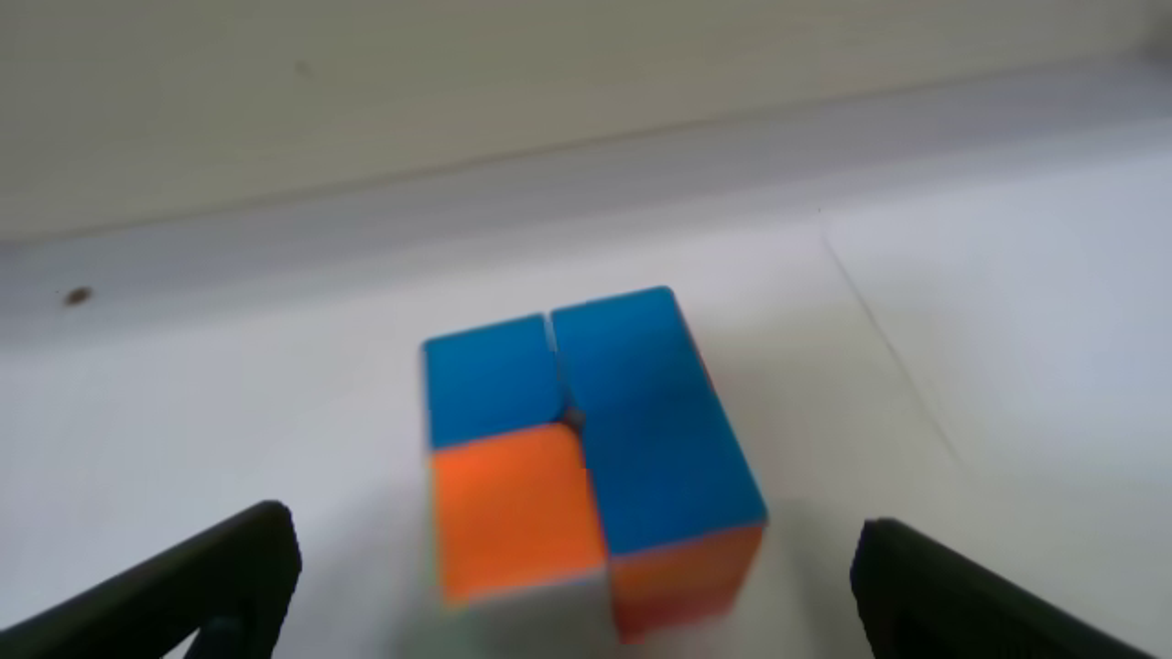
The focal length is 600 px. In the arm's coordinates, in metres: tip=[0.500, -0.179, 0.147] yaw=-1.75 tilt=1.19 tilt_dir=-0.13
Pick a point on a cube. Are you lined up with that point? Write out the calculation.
Cube: at (586, 449)
Where the gripper would land if lowered vertically: (584, 519)
Error right in the image ≈ 0.001 m
Error up in the image ≈ 0.010 m
Image right, in the arm's axes = (cos(yaw), sin(yaw)) = (cos(-1.75), sin(-1.75)) = (-0.178, -0.984)
Image up, in the arm's axes = (-sin(yaw), cos(yaw)) = (0.984, -0.178)
Move = error right × image right + error up × image up = 0.001 × (-0.178, -0.984) + 0.010 × (0.984, -0.178) = (0.010, -0.003) m
Target = tip + move = (0.500, -0.179) + (0.010, -0.003) = (0.510, -0.182) m
Length of the move = √(0.010² + (-0.003)²) = 0.010 m
Lined up (within 0.02 m)? 0.010 < 0.02, so yes
